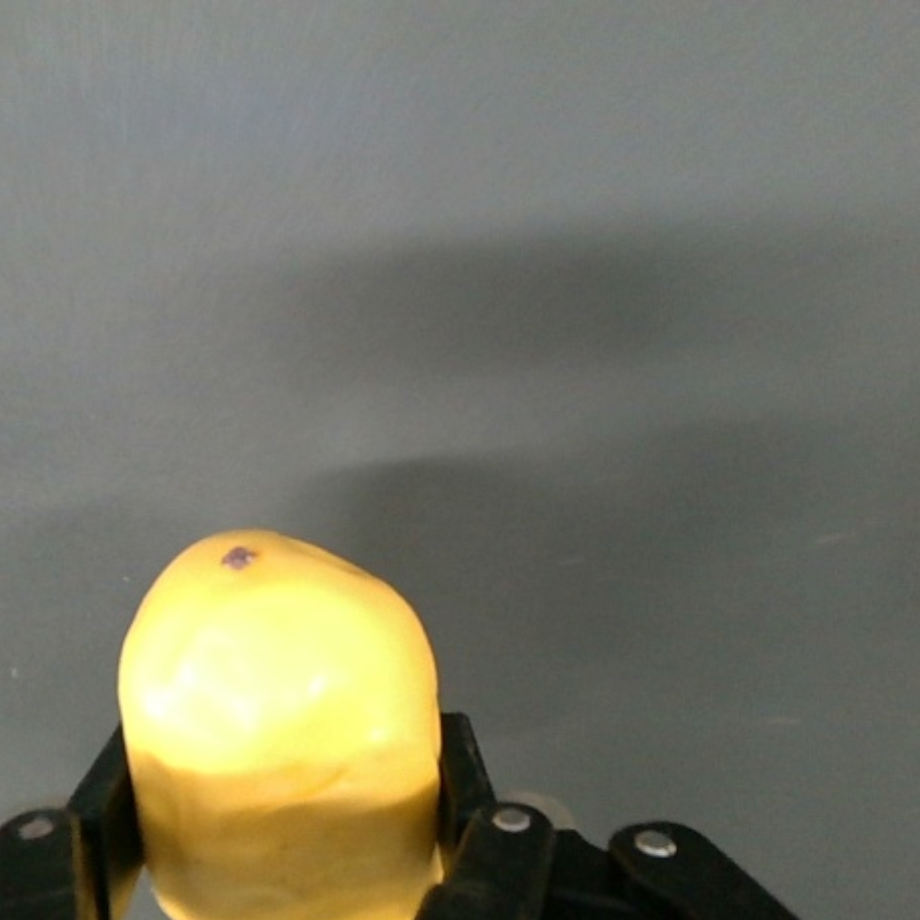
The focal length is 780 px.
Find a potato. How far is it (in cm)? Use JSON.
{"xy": [280, 683], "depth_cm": 12.3}
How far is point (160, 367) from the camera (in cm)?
20.0
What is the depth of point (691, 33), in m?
0.168
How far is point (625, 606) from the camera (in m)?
0.229
